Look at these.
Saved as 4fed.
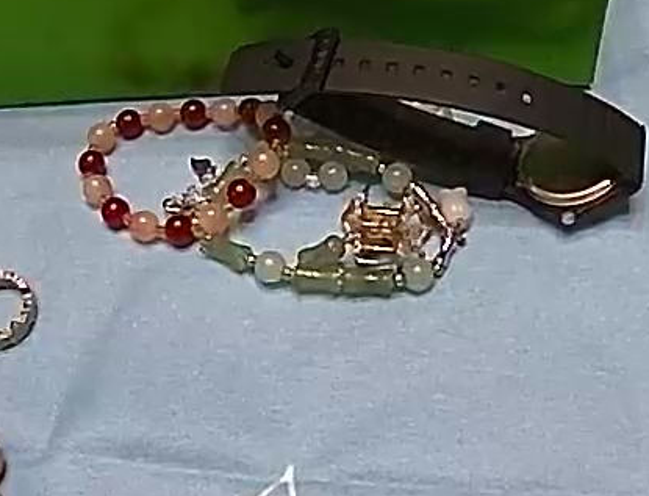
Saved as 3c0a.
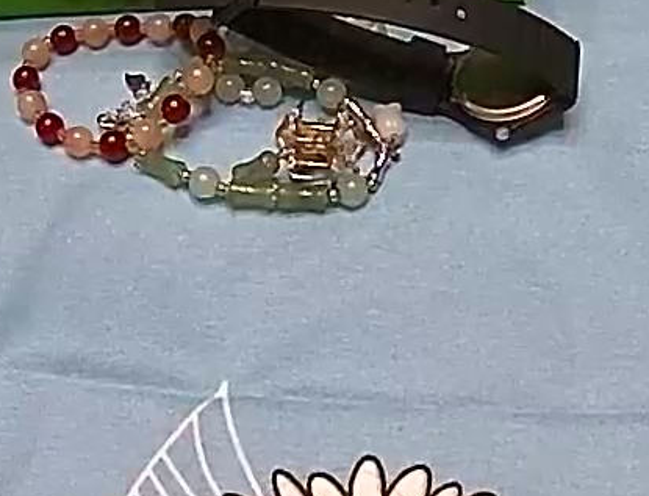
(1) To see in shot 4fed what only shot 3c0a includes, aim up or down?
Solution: Down.
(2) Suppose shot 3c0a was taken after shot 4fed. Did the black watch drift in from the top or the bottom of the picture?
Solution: The bottom.
